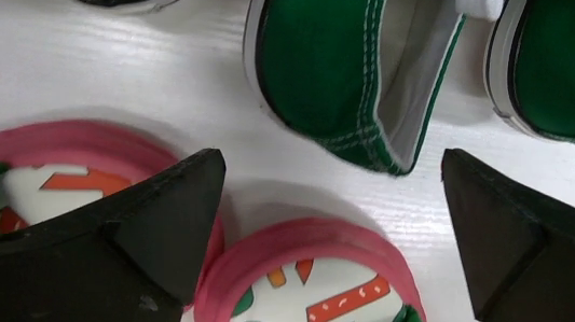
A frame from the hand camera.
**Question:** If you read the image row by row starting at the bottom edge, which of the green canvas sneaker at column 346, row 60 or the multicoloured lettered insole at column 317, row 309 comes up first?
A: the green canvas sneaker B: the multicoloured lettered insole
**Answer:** B

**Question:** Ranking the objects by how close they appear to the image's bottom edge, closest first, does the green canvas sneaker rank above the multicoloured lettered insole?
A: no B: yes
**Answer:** A

